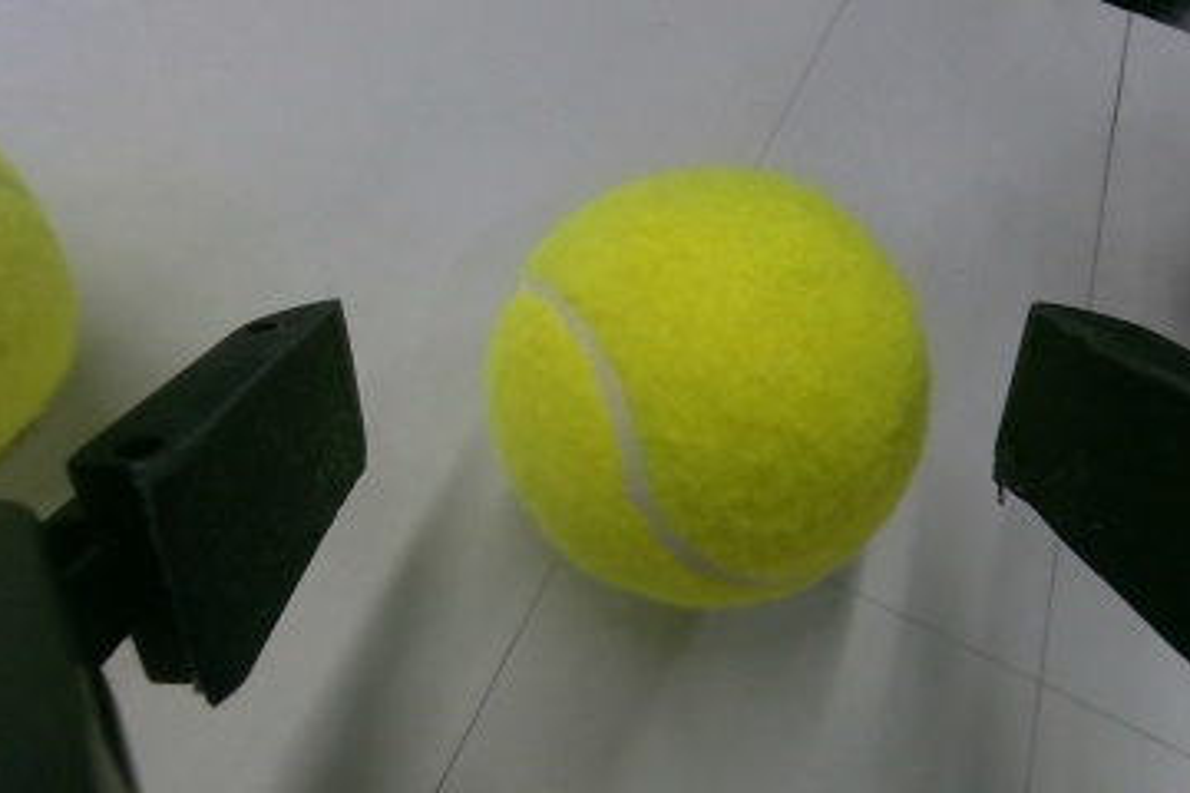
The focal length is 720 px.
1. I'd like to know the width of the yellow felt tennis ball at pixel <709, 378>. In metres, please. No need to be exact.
0.06 metres
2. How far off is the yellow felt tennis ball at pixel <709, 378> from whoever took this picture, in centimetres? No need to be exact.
8 centimetres
